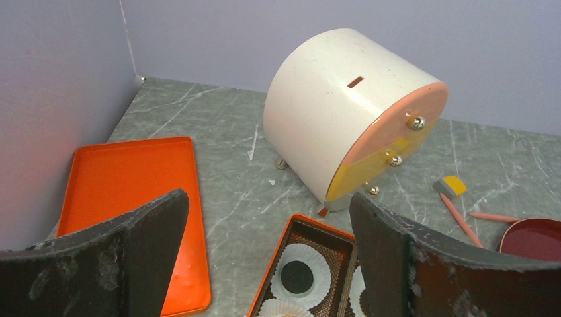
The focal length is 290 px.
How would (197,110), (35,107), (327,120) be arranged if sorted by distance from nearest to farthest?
(327,120)
(35,107)
(197,110)

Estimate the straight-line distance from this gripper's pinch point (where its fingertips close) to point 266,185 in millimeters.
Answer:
380

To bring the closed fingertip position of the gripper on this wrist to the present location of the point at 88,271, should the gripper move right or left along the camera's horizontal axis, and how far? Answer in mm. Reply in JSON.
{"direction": "left", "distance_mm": 42}

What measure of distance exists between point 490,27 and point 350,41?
0.39m

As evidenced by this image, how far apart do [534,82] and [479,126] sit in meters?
0.14

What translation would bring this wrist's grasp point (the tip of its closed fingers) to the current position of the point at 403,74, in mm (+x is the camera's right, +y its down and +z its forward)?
(162, -125, 207)

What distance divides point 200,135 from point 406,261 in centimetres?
54.8

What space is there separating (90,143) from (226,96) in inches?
11.80

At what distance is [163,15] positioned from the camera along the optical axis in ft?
1.95

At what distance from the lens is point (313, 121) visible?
0.38m

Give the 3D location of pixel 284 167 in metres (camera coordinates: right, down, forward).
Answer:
(0.009, 0.014, 0.557)

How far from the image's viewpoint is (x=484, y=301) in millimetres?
55

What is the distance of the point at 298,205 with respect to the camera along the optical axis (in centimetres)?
51.0

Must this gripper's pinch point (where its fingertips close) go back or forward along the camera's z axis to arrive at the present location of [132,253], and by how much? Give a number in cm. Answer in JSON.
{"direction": "back", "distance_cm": 5.7}

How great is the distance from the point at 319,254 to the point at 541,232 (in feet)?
1.48

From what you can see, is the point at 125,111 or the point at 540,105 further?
the point at 540,105

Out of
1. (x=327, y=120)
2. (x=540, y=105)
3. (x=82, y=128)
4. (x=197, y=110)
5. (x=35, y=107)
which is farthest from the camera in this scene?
(x=540, y=105)

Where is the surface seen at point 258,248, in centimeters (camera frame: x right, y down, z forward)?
(-3.3, 13.9, 44.8)

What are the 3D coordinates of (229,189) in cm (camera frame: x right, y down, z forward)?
(-8.9, 5.3, 51.1)

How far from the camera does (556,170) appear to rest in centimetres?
67.2

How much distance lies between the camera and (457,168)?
630 mm

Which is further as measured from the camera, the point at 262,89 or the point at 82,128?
the point at 262,89

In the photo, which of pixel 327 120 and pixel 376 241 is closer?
pixel 376 241

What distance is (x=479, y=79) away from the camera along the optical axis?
66.0 centimetres

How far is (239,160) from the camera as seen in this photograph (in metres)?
0.56

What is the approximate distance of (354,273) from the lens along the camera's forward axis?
0.41 meters

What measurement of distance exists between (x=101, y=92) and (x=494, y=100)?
35.11 inches
